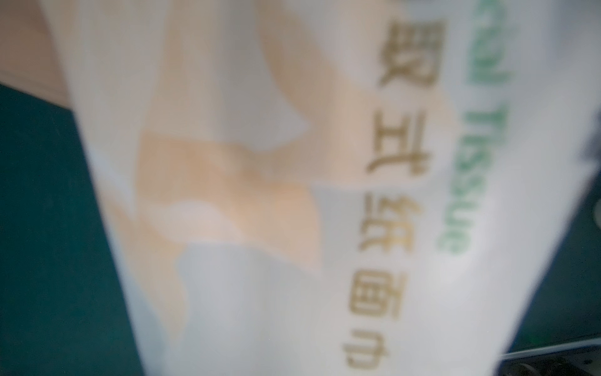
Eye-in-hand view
**Question:** i need the depth for pixel 239,343
[m] Round it. Just the number.
**Answer:** 0.08

